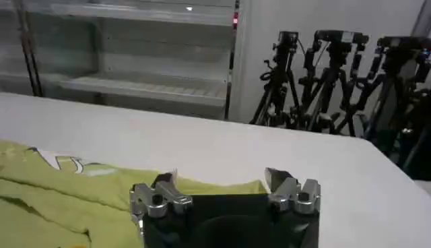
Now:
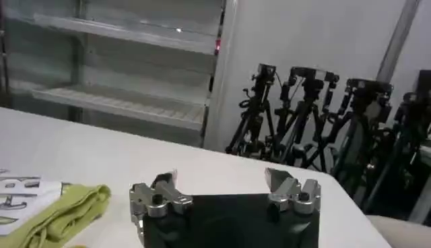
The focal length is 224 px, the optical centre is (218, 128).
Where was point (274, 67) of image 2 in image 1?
[296, 33]
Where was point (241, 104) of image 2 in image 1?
[262, 77]
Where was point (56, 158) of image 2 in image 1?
[94, 140]
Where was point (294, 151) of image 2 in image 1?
[321, 121]
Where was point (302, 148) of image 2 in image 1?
[329, 117]
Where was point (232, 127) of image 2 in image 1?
[254, 101]
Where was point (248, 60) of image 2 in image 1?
[266, 29]
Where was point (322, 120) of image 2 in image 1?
[350, 87]
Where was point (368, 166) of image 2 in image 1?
[404, 130]
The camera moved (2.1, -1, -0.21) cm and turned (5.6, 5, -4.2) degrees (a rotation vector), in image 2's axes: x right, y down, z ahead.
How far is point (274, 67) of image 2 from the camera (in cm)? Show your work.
Match in image 1: (296, 33)
Lens distortion: small
With the camera's turn undone = (296, 33) rotated by (-5.6, -5, 4.2) degrees = (278, 65)
Parallax in x = 278 − 274 = 4 px, too small to triangulate
Depth by eye ≈ 103.6 cm
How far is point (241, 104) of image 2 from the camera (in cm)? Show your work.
Match in image 1: (262, 77)
Lens distortion: small
With the camera's turn undone = (262, 77) rotated by (-5.6, -5, 4.2) degrees = (244, 103)
Parallax in x = 244 − 241 = 3 px, too small to triangulate
Depth by eye ≈ 133.4 cm
